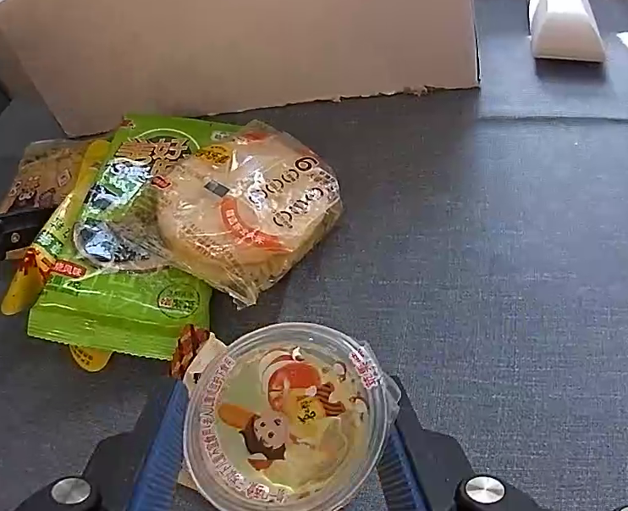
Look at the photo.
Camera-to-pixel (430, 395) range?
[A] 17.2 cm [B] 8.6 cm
A
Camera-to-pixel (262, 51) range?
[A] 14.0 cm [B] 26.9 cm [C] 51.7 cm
B
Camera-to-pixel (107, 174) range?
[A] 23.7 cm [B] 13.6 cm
A
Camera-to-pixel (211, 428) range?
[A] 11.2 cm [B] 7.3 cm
A
